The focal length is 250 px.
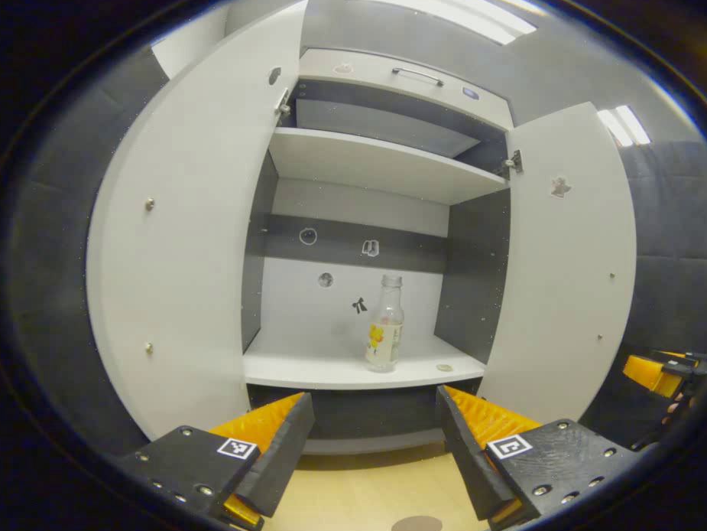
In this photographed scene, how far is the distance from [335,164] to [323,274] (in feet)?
1.020

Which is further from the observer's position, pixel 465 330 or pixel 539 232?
pixel 465 330

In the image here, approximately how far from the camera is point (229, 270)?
0.280 m

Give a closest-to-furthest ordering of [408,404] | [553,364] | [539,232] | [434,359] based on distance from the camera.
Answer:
[553,364], [539,232], [434,359], [408,404]

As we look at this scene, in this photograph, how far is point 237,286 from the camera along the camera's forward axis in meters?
0.312

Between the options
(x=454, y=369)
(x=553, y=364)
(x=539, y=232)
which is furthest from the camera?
(x=454, y=369)

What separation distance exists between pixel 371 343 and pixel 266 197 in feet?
1.364

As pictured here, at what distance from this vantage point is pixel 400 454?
468 millimetres

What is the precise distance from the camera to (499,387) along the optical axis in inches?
14.34

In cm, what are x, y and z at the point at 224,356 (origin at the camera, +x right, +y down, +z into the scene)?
(-16.7, 12.9, 26.1)

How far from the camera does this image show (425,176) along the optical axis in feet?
1.635

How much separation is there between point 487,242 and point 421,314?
0.306 metres

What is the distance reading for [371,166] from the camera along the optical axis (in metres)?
0.485

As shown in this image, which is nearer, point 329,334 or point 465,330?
point 465,330

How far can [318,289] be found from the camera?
63.2 centimetres

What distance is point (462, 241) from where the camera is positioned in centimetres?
60.8

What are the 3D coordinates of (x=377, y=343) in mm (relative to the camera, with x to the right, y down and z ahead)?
(44, 162, 427)

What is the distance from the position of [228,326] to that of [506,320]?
48.2 centimetres

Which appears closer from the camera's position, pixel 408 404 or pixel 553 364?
pixel 553 364

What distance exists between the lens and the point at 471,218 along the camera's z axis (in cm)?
57.6

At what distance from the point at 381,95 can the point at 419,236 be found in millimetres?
438

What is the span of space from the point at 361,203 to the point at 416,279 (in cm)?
28.3

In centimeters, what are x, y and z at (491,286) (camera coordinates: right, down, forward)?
(30.3, 5.1, 47.4)
